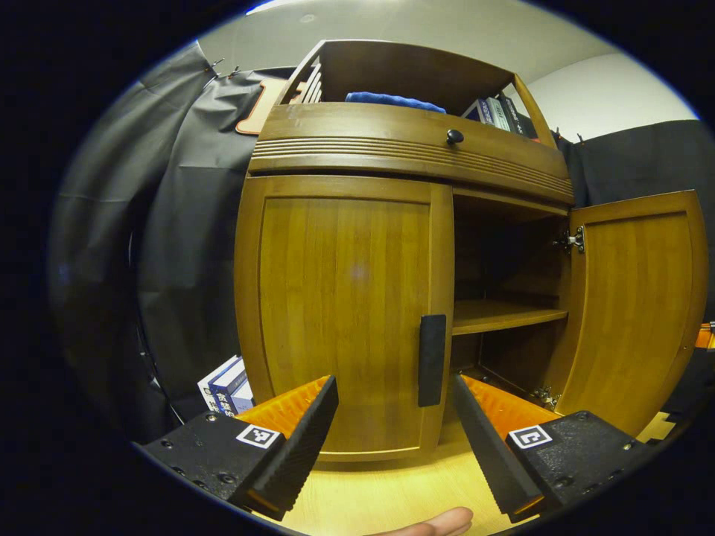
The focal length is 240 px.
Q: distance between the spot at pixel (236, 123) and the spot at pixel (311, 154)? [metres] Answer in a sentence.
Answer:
A string stretched from the spot at pixel (236, 123) to the spot at pixel (311, 154) would measure 0.606 m.
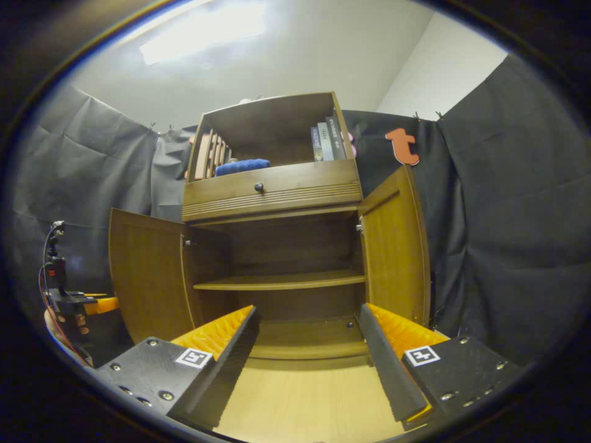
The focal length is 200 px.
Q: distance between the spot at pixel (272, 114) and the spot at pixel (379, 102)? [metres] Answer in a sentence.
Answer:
A string stretched from the spot at pixel (272, 114) to the spot at pixel (379, 102) would measure 2.305 m.
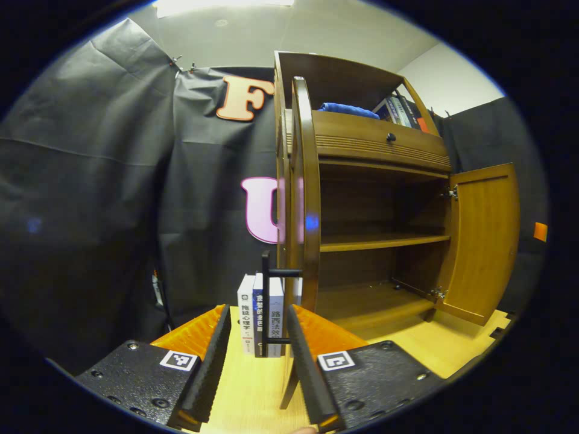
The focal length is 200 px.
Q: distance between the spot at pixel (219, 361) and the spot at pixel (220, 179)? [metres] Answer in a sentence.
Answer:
A string stretched from the spot at pixel (219, 361) to the spot at pixel (220, 179) would measure 0.357 m.
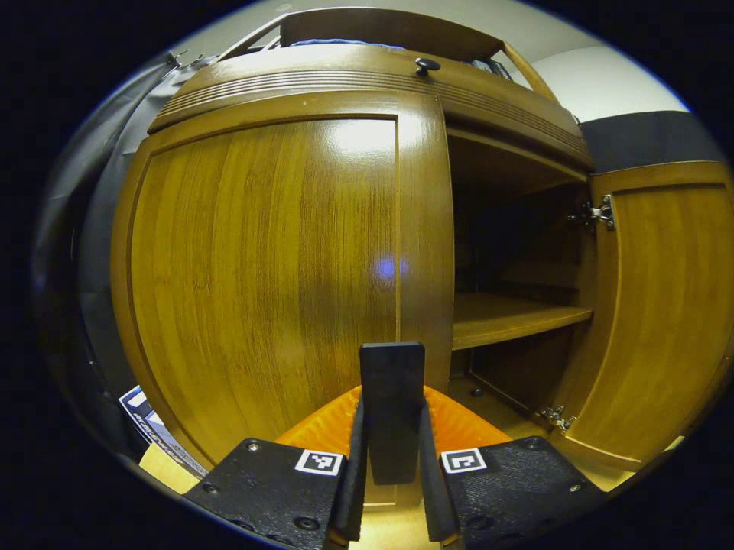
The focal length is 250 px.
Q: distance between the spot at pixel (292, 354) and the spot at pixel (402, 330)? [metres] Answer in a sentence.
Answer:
A string stretched from the spot at pixel (292, 354) to the spot at pixel (402, 330) would measure 0.070 m.
